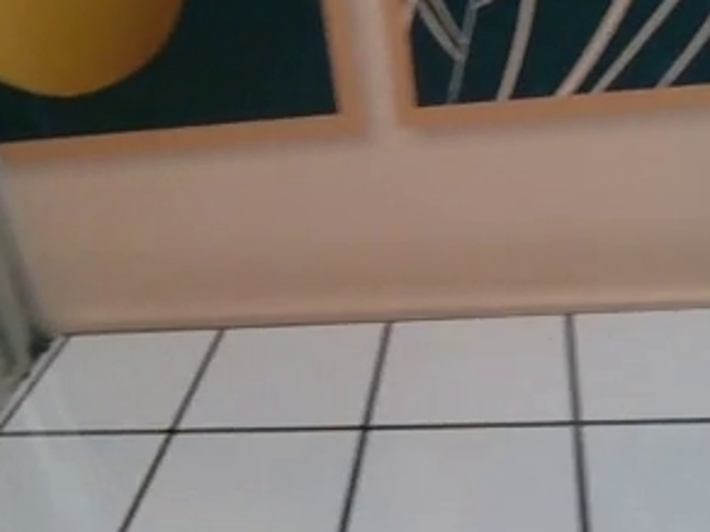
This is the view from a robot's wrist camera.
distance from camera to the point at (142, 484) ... 44.9 centimeters
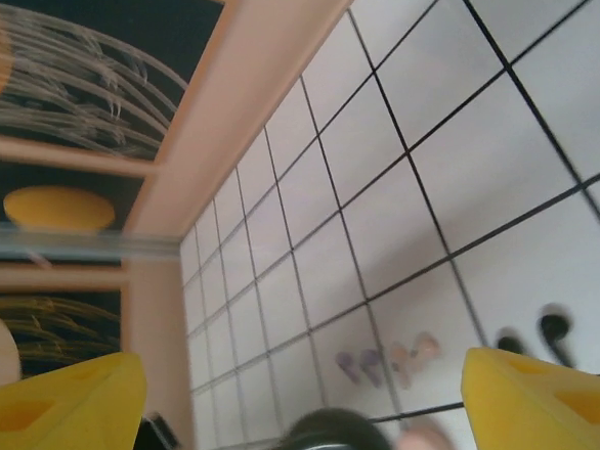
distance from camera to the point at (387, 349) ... 35.4 centimeters
